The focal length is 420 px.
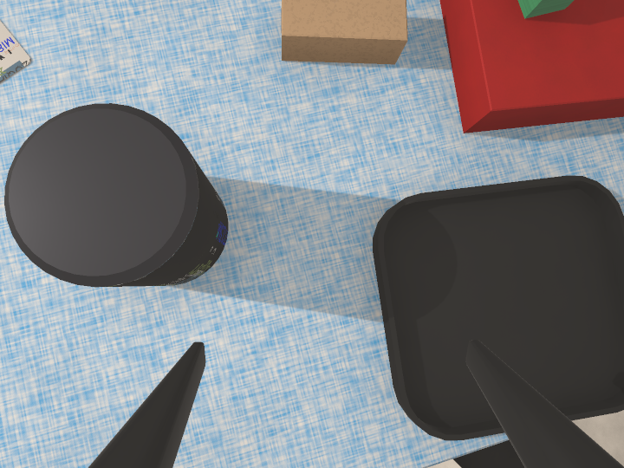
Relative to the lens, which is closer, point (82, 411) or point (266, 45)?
point (82, 411)

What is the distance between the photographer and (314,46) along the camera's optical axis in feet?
0.891

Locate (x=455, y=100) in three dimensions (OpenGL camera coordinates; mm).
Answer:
(102, 94, -296)

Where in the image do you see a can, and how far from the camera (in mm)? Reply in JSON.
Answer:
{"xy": [113, 201], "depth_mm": 161}

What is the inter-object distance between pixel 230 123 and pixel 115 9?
11.1 cm

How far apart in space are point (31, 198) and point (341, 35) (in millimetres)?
196

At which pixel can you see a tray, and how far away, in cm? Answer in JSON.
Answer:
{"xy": [504, 295], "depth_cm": 27.9}

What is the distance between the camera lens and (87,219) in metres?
0.160

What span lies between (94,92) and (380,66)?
0.639 feet

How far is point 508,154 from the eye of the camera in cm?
29.5

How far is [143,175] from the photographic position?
6.42 inches

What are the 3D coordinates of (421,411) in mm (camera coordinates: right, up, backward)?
(70, -113, -266)

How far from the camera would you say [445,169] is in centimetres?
29.0

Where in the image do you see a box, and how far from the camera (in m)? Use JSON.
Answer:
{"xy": [343, 30], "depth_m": 0.262}

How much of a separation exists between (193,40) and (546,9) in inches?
8.99

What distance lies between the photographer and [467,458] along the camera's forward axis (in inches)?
25.79

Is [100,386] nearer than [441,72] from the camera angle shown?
Yes

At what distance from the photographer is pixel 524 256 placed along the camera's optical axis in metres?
0.284

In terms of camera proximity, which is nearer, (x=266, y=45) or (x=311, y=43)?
(x=311, y=43)

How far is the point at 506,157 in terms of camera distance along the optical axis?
0.966 ft
